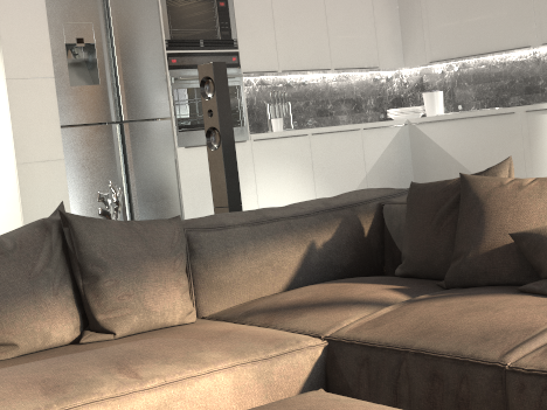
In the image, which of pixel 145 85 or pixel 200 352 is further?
pixel 145 85

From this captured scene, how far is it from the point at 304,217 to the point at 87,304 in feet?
3.23

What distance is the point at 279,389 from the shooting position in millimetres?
2684

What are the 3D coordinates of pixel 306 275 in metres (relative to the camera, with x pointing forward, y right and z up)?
(3.57, 0.12, -0.24)

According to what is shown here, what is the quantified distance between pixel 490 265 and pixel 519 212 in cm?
18

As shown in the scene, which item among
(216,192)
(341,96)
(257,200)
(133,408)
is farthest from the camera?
(341,96)

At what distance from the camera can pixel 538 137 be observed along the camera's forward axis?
789 centimetres

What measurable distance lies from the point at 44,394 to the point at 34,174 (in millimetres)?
4049

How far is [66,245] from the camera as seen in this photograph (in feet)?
9.94

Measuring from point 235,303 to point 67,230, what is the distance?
27.7 inches

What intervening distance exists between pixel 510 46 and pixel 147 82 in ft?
10.4

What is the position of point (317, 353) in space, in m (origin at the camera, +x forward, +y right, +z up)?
(2.76, 0.12, -0.40)

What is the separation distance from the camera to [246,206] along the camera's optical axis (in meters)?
7.50

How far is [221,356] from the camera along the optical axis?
8.72ft

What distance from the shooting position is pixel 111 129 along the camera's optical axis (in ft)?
22.0

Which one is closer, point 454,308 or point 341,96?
point 454,308

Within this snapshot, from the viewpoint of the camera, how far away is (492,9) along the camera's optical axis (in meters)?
8.46

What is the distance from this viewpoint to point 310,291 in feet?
10.8

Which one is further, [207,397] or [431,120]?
[431,120]

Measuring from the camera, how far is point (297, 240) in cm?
358

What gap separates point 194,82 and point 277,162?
0.95 m

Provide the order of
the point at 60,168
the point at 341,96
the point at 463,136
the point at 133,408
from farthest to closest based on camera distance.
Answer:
the point at 341,96
the point at 463,136
the point at 60,168
the point at 133,408

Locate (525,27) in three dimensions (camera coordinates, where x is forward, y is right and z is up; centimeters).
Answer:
(825, 206, 145)
